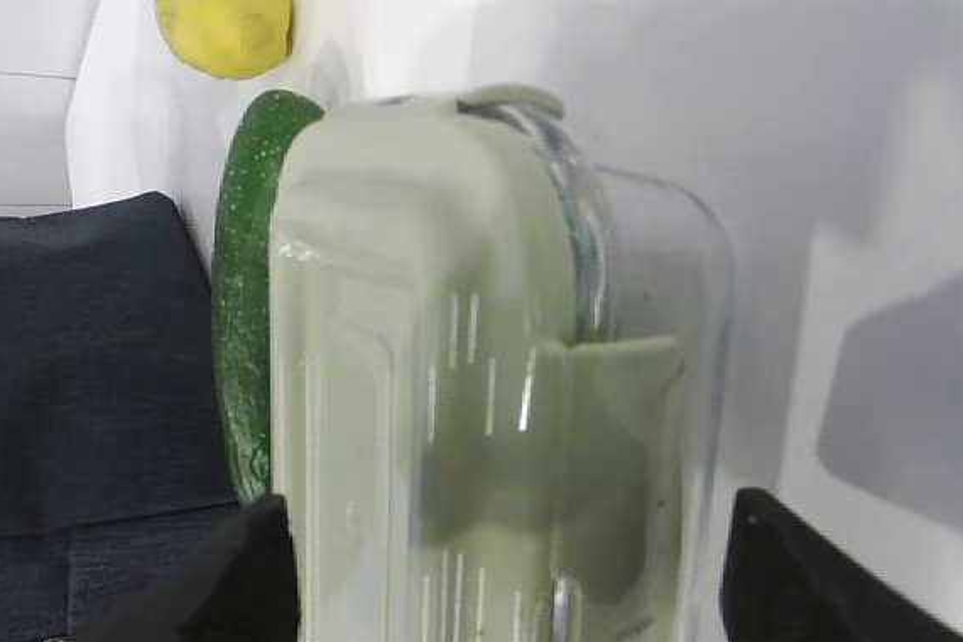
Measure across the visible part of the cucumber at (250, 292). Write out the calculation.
Actual size ≈ 14.1 cm
Edges: (227, 460), (280, 89)
Size in pixels = √((280 − 227)² + (460 − 89)²) = 375 px
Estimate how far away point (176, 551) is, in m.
0.360
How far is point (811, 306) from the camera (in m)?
0.142
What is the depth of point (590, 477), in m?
0.117
